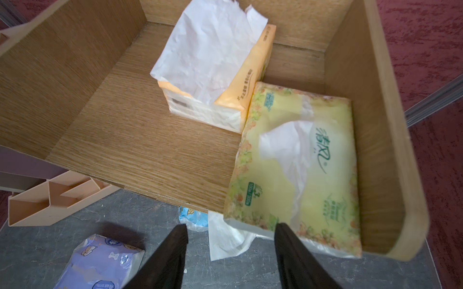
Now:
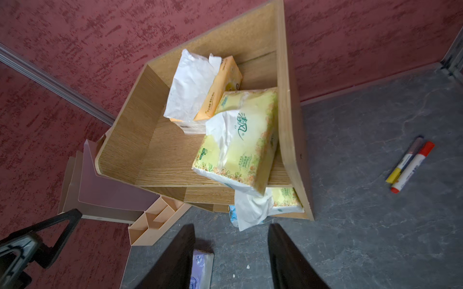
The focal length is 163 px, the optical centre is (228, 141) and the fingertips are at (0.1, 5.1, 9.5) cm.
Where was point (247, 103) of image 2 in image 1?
[318, 114]
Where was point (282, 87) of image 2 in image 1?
[397, 128]
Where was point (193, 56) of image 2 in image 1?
out of view
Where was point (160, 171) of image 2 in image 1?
[107, 152]
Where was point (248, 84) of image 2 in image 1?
[273, 76]
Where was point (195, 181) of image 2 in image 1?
[175, 193]
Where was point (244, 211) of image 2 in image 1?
[219, 232]
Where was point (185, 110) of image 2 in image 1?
[198, 81]
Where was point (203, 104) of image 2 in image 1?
[232, 81]
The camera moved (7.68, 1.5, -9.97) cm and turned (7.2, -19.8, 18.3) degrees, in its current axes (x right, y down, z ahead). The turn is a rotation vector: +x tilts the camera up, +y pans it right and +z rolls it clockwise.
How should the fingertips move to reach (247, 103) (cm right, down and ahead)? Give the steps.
Same point in image 1: (318, 114)
Lens distortion: small
Corrected for the turn = (318, 114) rotated by (-7.2, 19.8, -18.3) degrees = (392, 85)
Parallax in x = 392 - 247 = 145 px
Pixels from centre = 392 - 228 = 164 px
Depth = (focal length · move right - pixels from centre · move ahead) / parallax = (163 · 7.68 - 164 · (-9.97)) / 145 = (1251.84 - (-1635.08)) / 145 = 2886.92 / 145 = 19.9 cm
Right of the camera ≈ 2.3 cm
Down from the camera ≈ -4.4 cm
Offset = (right, down, depth) - fingertips = (2.3, -4.4, 19.9) - (0.1, 5.1, 9.5) = (2.2, -9.5, 10.4) cm
Would closing now pinch that exact spot? no
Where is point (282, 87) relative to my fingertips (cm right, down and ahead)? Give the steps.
Same point in image 1: (397, 128)
Lens distortion: small
Corrected for the turn = (397, 128) rotated by (-7.2, 19.8, -18.3) degrees = (555, 50)
Parallax in x = 555 - 282 = 273 px
Pixels from centre = 555 - 228 = 327 px
Depth = (focal length · move right - pixels from centre · move ahead) / parallax = (163 · 7.68 - 327 · (-9.97)) / 273 = (1251.84 - (-3260.19)) / 273 = 4512.03 / 273 = 16.5 cm
Right of the camera ≈ 5.5 cm
Down from the camera ≈ -5.2 cm
Offset = (right, down, depth) - fingertips = (5.5, -5.2, 16.5) - (0.1, 5.1, 9.5) = (5.4, -10.3, 7.0) cm
Would closing now pinch that exact spot? no
